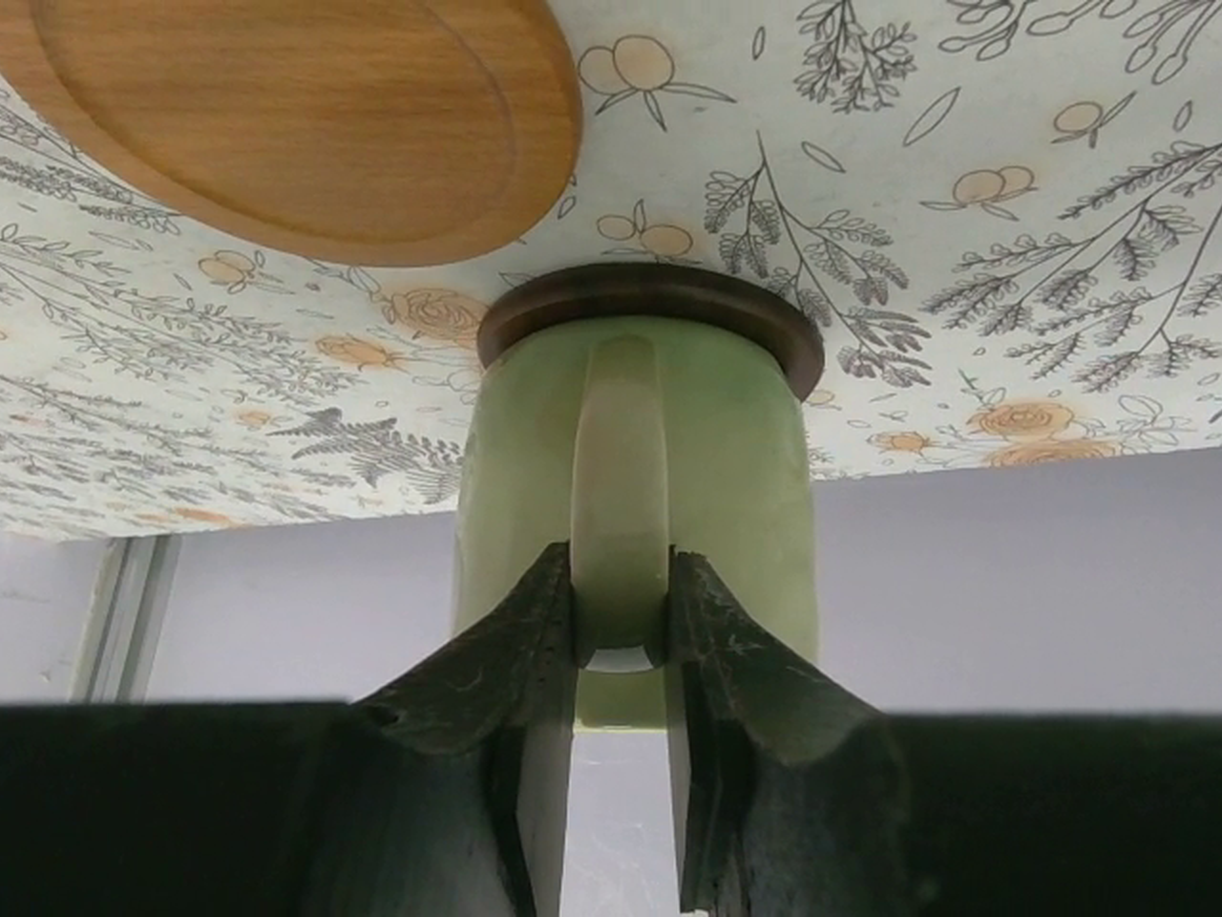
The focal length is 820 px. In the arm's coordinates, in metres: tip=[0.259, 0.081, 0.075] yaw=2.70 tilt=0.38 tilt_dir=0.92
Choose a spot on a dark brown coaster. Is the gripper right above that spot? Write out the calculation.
Dark brown coaster: at (598, 291)
Spot straight below the gripper: (662, 244)
Error right in the picture ≈ -0.014 m
Error up in the picture ≈ -0.010 m
Picture right, in the arm's axes = (cos(yaw), sin(yaw)) = (cos(2.70), sin(2.70)) = (-0.904, 0.427)
Picture up, in the arm's axes = (-sin(yaw), cos(yaw)) = (-0.427, -0.904)
Move = error right × picture right + error up × picture up = -0.014 × (-0.904, 0.427) + (-0.010) × (-0.427, -0.904) = (0.017, 0.003) m
New position = tip + move = (0.259, 0.081) + (0.017, 0.003) = (0.276, 0.084) m
Distance to move = √(0.017² + 0.003²) = 0.017 m
Lined up (within 0.02 m)? 0.017 < 0.02, so yes
